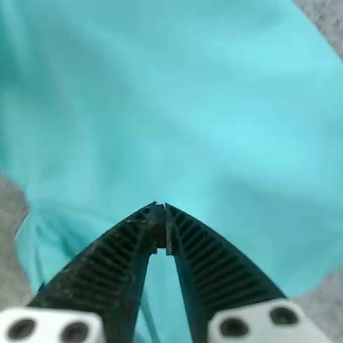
Less than 100 mm between the lens and point [314, 268]?
A. Yes B. No
=> B
Who's closer to the camera, point [78, 108] or point [144, 223]?
A. point [78, 108] B. point [144, 223]
=> B
Camera-to-teal shirt at [198, 106] range?
A. 105 mm B. 162 mm
=> B
Which one is farther, camera-wise: point [100, 159] or point [258, 295]?
A. point [258, 295] B. point [100, 159]
=> B
Tell me the distance from the viewpoint to point [303, 255].
A. 182 mm B. 309 mm
=> A
How much distance separates the camera from point [213, 218]?
A. 281 mm B. 112 mm C. 178 mm
=> C
